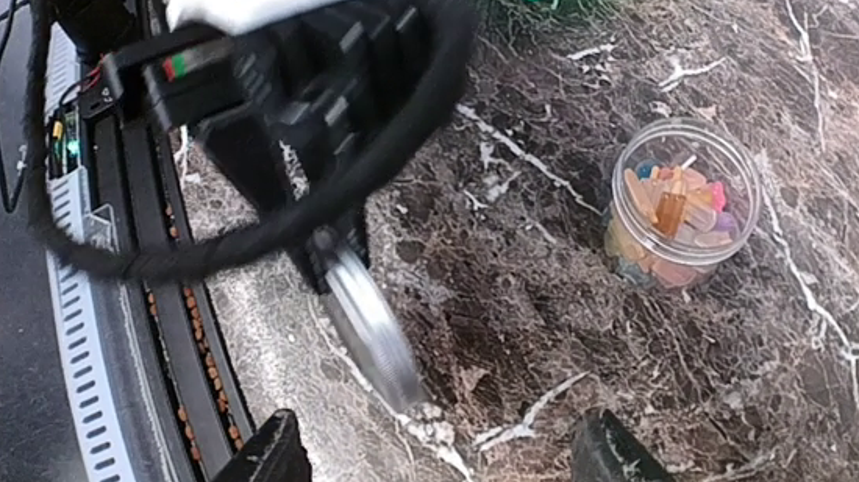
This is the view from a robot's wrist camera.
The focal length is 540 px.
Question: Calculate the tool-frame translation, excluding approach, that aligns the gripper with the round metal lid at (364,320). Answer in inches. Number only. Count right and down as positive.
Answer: (-1.0, 1.4)

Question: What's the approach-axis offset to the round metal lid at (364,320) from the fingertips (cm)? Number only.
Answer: 7.4

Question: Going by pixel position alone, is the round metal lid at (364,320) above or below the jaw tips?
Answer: above

